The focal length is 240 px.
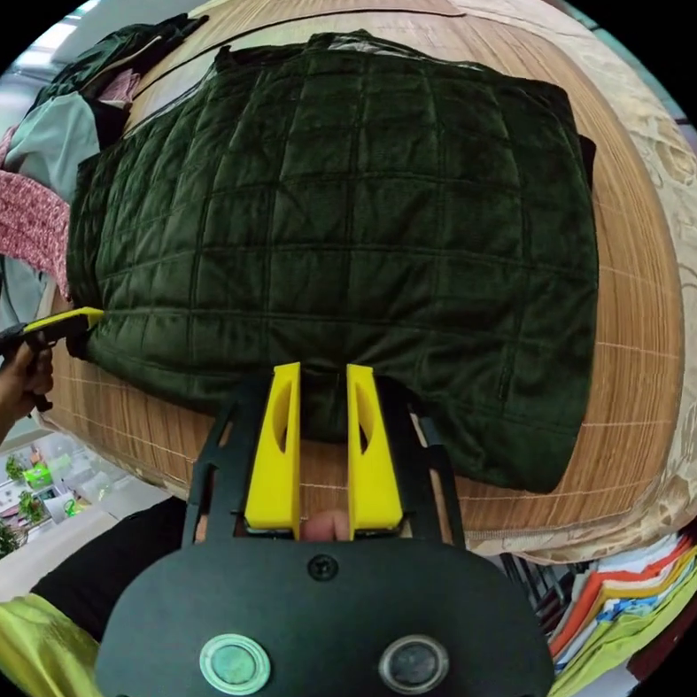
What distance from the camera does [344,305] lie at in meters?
0.134

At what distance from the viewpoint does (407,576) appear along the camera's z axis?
37 mm

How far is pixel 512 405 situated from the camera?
0.117 meters

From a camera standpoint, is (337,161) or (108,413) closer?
(337,161)

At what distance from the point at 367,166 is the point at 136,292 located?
0.196 metres

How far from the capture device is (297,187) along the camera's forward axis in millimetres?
131

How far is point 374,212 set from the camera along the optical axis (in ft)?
0.415

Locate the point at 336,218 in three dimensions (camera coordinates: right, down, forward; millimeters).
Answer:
(-6, -74, 130)

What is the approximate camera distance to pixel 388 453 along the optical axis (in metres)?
0.073

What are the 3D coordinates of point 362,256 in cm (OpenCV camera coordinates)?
(0.8, -5.0, 13.1)

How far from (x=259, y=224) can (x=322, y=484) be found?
0.607 feet

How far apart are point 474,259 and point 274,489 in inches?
5.47

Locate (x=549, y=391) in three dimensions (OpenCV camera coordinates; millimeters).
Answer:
(111, 19, 108)

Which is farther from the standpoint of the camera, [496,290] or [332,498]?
[332,498]

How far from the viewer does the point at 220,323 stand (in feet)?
0.461

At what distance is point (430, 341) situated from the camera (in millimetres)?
129

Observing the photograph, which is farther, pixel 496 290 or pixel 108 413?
pixel 108 413

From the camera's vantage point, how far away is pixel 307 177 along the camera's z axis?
13.0 centimetres

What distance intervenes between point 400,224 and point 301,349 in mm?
88

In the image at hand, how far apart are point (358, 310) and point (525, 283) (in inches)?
3.74

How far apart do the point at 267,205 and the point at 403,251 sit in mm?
87
